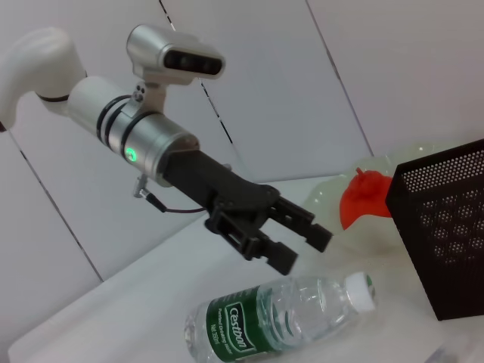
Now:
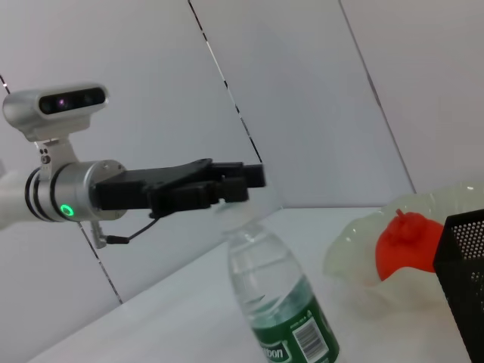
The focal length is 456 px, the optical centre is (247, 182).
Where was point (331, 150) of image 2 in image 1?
[296, 123]
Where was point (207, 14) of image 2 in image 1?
out of view
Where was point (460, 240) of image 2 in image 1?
[409, 185]
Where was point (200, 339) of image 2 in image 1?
[182, 301]
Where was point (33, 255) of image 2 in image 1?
[11, 237]
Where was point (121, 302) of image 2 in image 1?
[101, 279]
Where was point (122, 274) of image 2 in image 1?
[101, 253]
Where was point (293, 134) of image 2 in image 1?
[260, 110]
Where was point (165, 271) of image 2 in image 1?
[143, 248]
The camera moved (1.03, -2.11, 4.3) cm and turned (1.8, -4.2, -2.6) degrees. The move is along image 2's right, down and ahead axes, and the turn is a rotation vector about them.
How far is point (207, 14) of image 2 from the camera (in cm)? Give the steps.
Same point in image 1: out of view, so can't triangulate
Depth ≈ 94.6 cm
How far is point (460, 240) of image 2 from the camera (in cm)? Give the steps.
Same point in image 1: (409, 185)
Lens distortion: small
With the camera's turn undone = (409, 185) rotated by (-1.8, 4.2, 2.6) degrees = (447, 208)
Shift in y = 208 - 240 = -32 px
Pixels from centre = 208 - 182 = 26 px
Depth = (focal length × move down - pixels from centre × move ahead) / shift = (456 × (-2.11) - 26 × 4.3) / (-32) = (-962.16 - 111.8) / (-32) = -1073.96 / (-32) = 33.6 cm
